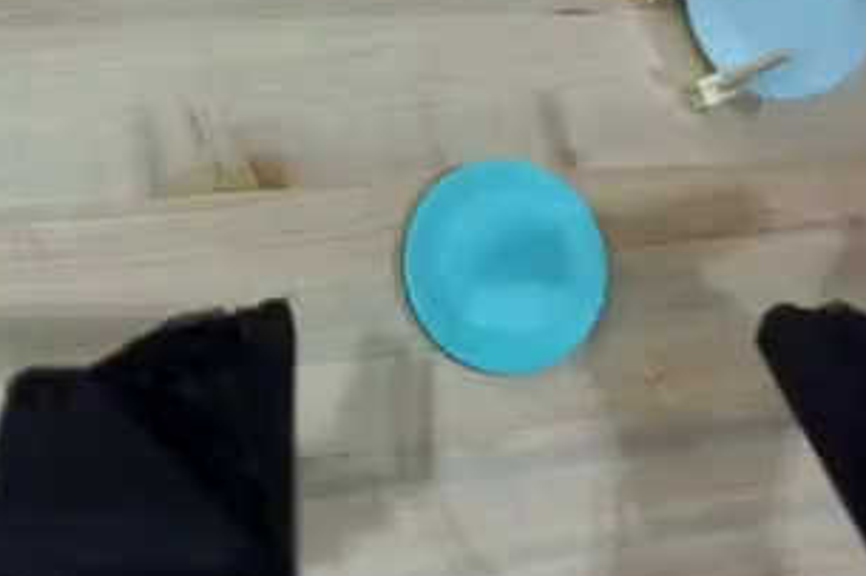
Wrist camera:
The turquoise plate is roughly 2.7 inches across.
